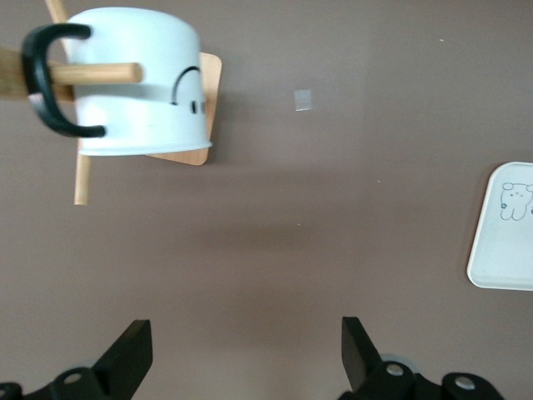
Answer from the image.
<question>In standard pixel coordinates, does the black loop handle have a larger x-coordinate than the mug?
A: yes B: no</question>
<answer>B</answer>
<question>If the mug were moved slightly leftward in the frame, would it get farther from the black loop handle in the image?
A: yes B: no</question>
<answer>B</answer>
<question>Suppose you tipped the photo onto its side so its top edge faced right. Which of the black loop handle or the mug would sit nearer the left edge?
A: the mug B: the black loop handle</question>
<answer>A</answer>
